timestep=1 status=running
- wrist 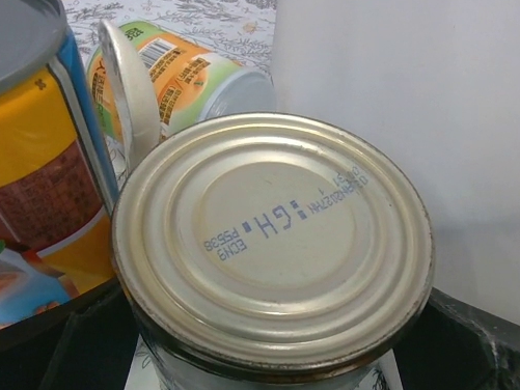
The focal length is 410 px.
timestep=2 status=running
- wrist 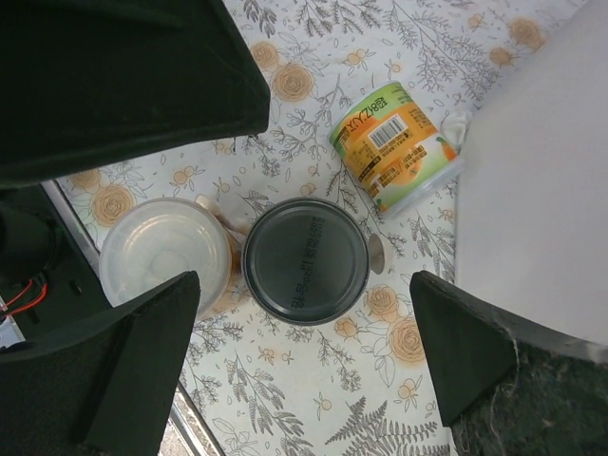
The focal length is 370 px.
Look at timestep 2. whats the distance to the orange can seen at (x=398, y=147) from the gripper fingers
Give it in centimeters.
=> 16.1 centimetres.
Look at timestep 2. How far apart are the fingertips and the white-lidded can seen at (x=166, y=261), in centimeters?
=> 7.8 centimetres.
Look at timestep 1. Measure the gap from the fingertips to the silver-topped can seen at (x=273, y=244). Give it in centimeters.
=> 5.4 centimetres.
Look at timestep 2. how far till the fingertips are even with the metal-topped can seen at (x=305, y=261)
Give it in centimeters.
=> 2.8 centimetres.
